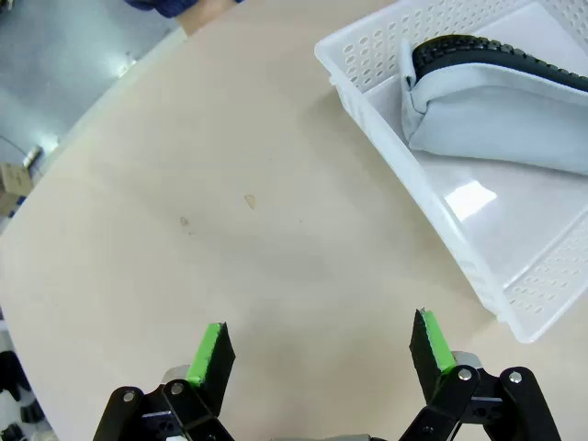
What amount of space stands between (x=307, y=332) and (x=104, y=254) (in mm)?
202

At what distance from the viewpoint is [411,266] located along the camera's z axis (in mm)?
232

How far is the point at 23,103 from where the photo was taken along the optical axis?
3.315 ft

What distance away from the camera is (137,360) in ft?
0.857

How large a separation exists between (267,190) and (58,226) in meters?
0.241

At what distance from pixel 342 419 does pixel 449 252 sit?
150mm

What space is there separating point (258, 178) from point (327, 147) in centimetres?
6.0

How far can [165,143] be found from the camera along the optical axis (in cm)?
28.5

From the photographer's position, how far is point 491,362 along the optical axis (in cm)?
20.9

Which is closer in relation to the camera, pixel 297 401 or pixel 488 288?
pixel 488 288

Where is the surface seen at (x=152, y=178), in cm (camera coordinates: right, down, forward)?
(-12.8, -4.2, 28.2)

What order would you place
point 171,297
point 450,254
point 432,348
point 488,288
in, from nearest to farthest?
point 432,348 < point 488,288 < point 450,254 < point 171,297

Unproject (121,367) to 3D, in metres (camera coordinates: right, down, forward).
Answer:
(-0.161, 0.133, 0.263)

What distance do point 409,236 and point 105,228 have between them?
270 mm

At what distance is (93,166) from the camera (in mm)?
300

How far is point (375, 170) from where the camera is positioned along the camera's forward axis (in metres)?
0.246

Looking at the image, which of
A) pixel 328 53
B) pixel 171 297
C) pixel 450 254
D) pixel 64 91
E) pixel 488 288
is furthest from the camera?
pixel 64 91

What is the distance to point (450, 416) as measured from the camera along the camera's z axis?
2.68 inches

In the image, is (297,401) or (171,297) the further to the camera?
(171,297)

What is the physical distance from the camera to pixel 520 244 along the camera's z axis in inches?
8.45

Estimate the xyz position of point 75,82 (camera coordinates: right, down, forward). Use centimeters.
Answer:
(-95.7, -62.8, 114.8)

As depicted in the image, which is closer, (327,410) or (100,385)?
(327,410)

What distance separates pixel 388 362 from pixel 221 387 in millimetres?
153
